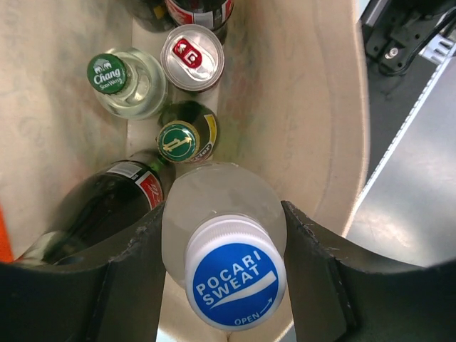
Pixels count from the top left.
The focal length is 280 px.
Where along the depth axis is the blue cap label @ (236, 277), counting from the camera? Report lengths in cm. 8.4 cm
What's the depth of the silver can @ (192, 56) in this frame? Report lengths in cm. 22.3 cm
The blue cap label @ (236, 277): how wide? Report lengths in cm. 2.6 cm
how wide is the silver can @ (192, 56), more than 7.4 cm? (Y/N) N
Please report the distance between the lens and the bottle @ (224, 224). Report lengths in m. 0.092 m
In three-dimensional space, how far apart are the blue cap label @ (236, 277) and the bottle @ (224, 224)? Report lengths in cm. 1.7 cm
